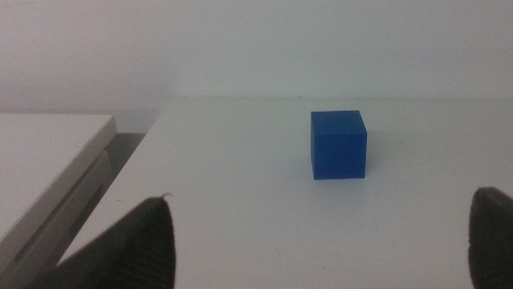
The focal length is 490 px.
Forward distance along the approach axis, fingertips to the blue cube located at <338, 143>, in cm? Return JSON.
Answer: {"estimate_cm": 30}
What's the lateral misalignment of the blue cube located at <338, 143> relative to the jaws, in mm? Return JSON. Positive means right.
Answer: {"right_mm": 27}
